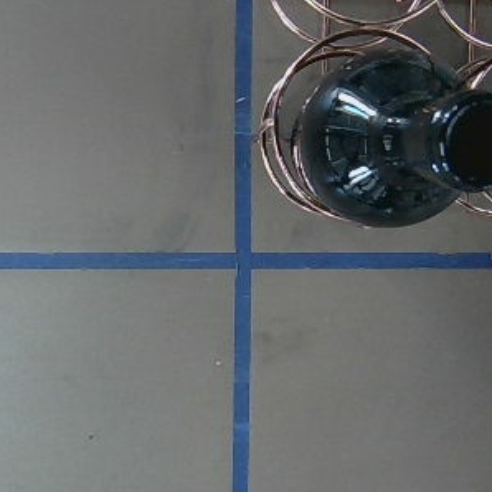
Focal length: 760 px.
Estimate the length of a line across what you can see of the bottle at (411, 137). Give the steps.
Physical size ≈ 6.8 cm
Edge pixels: (371, 52), (445, 207)
Size in pixels = √((445 - 371)² + (207 - 52)²) = 172 px
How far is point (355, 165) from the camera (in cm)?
28.8
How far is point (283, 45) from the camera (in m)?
0.454
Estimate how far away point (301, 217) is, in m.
0.463
